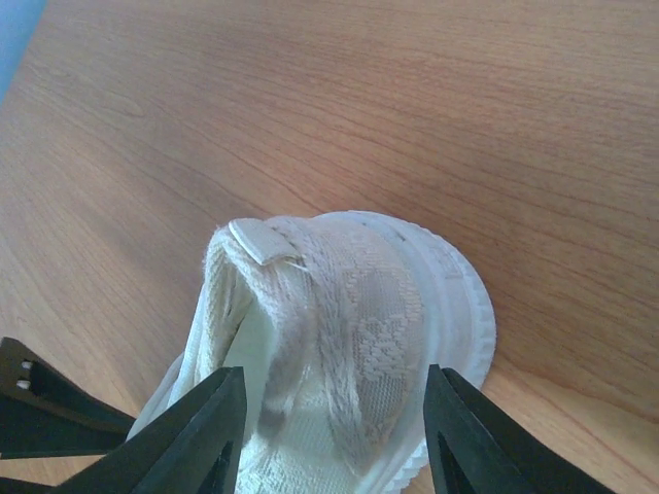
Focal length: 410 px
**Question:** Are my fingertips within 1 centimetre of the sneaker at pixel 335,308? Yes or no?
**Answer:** No

